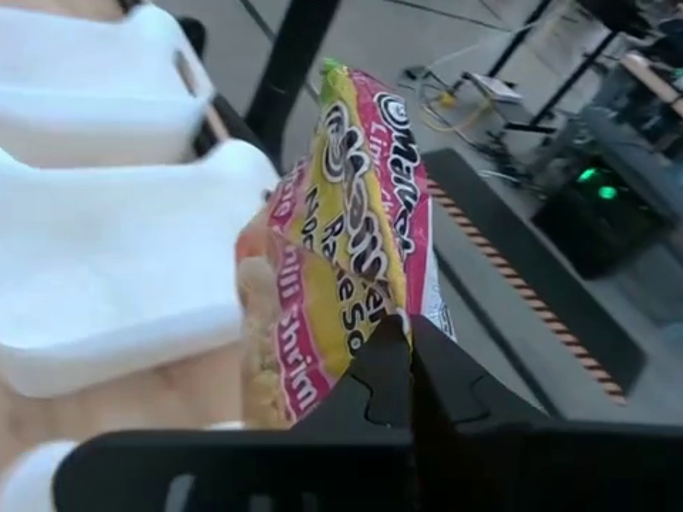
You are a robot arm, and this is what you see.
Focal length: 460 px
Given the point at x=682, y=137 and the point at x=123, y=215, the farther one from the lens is the point at x=682, y=137.
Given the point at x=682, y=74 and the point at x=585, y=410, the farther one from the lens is the point at x=682, y=74.
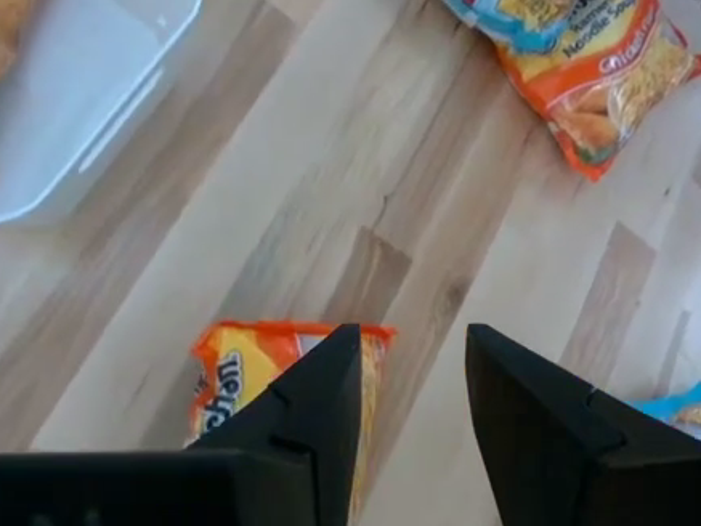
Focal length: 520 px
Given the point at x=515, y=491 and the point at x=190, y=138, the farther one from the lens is the point at x=190, y=138.
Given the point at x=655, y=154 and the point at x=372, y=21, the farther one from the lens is the point at x=655, y=154.
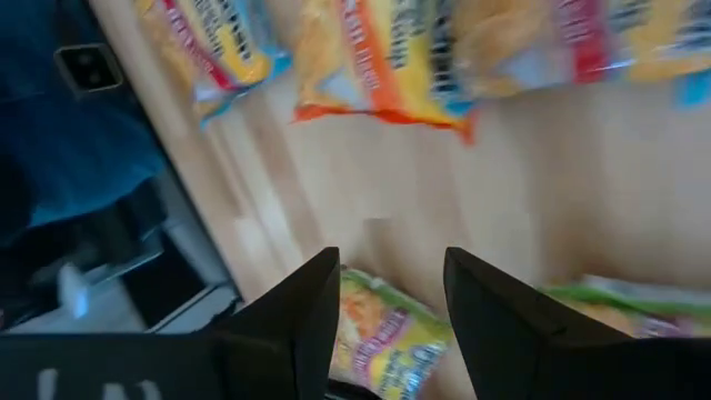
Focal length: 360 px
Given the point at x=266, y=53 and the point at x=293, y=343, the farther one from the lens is the point at x=266, y=53.
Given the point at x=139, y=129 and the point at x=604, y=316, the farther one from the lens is the point at x=139, y=129.
